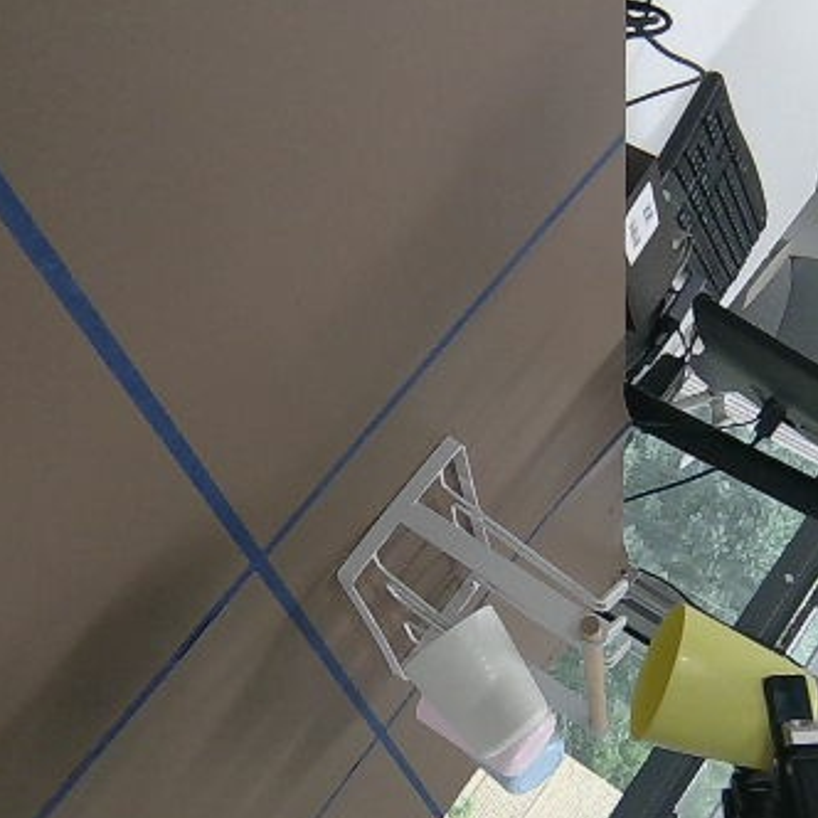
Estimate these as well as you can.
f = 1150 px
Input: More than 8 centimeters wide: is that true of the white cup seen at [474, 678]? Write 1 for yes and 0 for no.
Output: 0
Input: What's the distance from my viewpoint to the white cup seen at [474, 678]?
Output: ~75.1 centimeters
